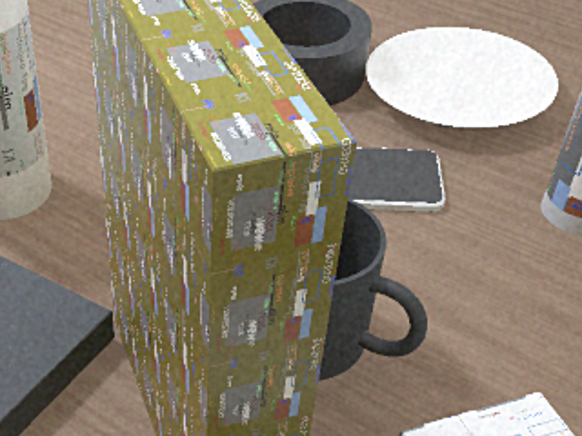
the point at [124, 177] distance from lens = 46 cm.
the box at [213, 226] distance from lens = 33 cm.
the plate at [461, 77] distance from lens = 86 cm.
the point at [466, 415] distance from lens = 54 cm.
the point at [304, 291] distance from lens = 37 cm.
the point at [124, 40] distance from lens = 40 cm.
